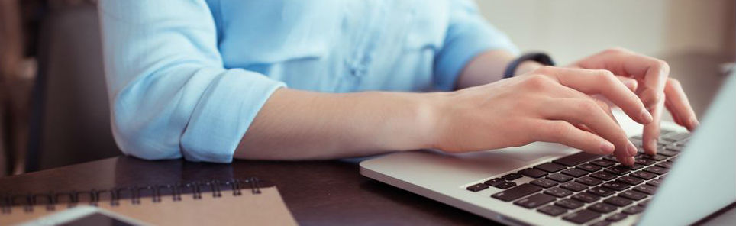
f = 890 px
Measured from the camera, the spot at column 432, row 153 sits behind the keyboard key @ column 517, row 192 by 11 cm.
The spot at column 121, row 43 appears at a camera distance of 73 cm.
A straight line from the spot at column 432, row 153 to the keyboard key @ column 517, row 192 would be 12 cm long.
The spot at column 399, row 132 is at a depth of 70 cm.
